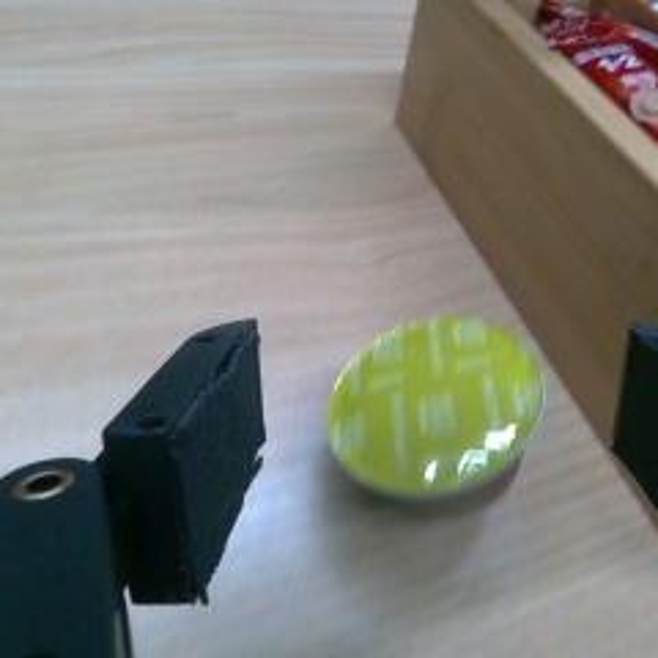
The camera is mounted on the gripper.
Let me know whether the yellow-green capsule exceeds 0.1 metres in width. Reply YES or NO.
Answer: NO
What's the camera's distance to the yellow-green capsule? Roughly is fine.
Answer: 0.14 metres
